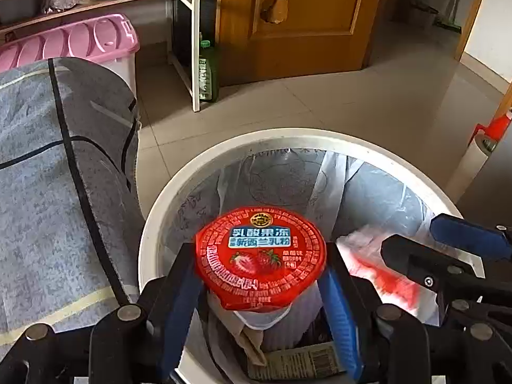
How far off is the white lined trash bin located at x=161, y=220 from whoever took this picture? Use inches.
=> Roughly 7.9in.
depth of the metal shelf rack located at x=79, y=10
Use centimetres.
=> The metal shelf rack located at x=79, y=10 sits about 89.9cm away.
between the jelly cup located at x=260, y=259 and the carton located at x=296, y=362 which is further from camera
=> I'd go with the carton.
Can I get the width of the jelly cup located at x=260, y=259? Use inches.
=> About 1.8in.
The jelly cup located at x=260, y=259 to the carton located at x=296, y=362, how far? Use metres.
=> My estimate is 0.184m.
